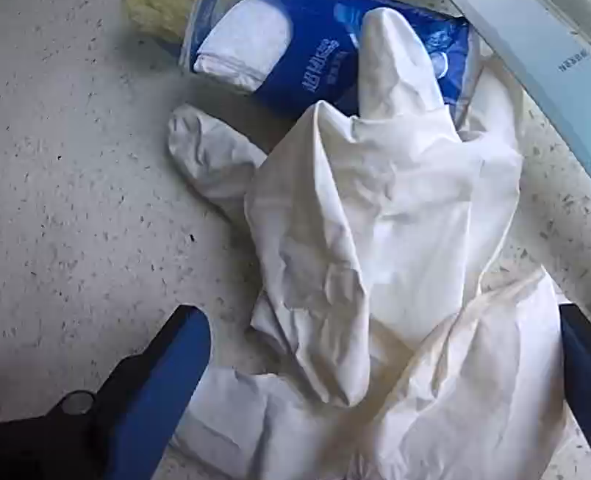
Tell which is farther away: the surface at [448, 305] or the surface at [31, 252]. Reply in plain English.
Between the surface at [31, 252] and the surface at [448, 305], the one that lies farther from the camera is the surface at [31, 252].

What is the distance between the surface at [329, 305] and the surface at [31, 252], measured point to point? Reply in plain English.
Going straight from the surface at [329, 305] to the surface at [31, 252] covers 14.8 cm.

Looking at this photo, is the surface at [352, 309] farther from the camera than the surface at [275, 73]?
No.

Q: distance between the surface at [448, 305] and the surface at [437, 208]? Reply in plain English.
Between the surface at [448, 305] and the surface at [437, 208], the distance is 2.6 cm.

